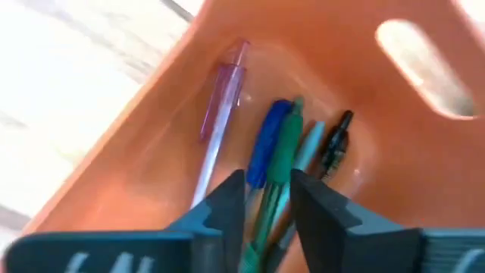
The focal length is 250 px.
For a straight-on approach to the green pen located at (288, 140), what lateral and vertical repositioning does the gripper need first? right by 1.2 cm and up by 0.7 cm
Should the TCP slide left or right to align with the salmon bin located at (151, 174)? left
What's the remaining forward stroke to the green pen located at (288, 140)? about 2.9 cm
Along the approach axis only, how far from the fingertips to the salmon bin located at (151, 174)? about 2.2 cm
